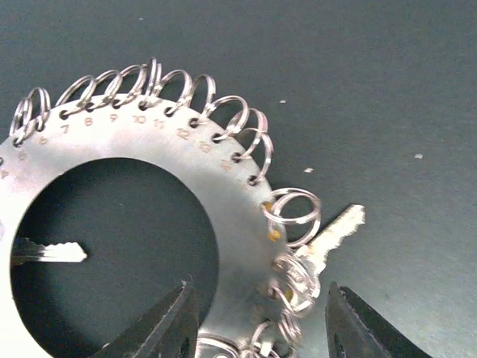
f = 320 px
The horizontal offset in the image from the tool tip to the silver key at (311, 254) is 0.020 m right.
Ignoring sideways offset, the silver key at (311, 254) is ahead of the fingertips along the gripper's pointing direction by 0.035 m.
